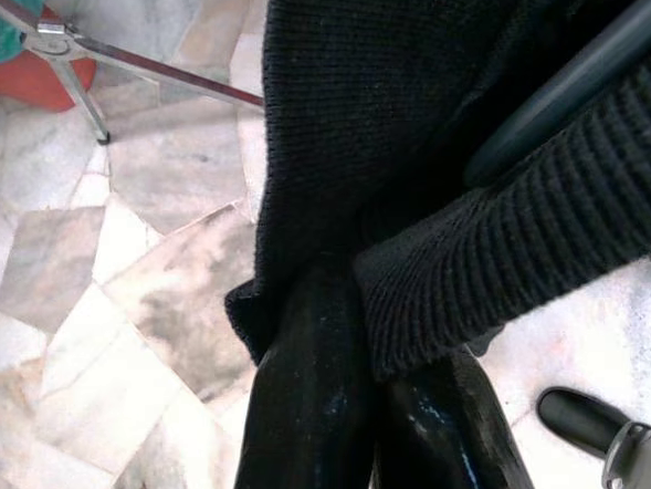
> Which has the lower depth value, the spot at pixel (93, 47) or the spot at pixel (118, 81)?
The spot at pixel (93, 47).
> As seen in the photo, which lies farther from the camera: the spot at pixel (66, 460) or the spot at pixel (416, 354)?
The spot at pixel (66, 460).
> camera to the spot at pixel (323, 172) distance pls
6.8 centimeters.
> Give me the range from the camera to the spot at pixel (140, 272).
82.2 centimeters.
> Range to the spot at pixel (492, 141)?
6.1 centimeters.
